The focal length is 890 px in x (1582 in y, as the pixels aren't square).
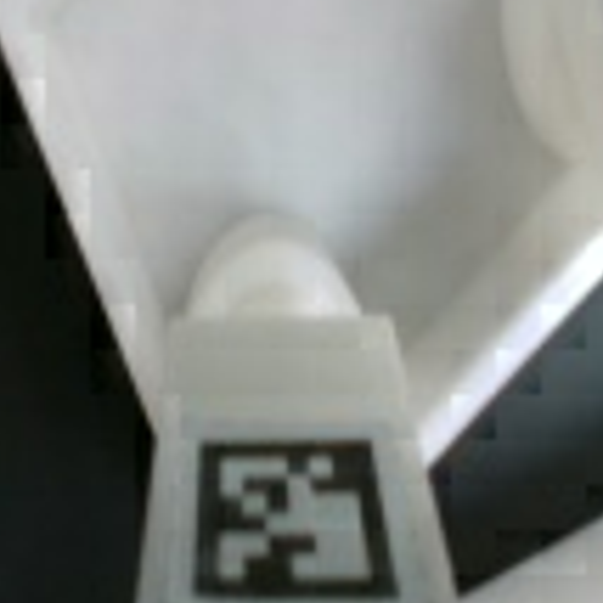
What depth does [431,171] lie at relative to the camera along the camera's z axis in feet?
0.527

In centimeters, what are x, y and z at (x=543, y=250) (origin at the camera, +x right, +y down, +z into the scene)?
(4.2, -0.5, 16.1)

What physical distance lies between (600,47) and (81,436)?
0.310ft

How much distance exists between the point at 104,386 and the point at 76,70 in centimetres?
3.2

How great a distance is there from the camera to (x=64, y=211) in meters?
0.158

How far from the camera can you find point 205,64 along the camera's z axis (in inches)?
6.13

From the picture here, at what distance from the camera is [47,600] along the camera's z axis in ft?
0.537

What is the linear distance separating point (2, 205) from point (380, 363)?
0.277 feet

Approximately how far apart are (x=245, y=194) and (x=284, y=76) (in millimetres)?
13

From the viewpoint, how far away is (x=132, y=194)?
157mm

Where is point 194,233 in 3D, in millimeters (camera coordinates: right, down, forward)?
(-19, -7, 158)

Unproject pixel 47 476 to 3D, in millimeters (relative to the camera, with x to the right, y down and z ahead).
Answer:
(-47, 18, 162)

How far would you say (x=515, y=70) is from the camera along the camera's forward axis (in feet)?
0.524

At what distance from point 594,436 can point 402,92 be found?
0.052 metres

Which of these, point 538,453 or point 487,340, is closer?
point 487,340

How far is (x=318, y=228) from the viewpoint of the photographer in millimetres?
159

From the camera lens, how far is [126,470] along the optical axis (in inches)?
6.41

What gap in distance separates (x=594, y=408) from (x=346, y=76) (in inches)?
2.31

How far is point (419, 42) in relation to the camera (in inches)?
6.23
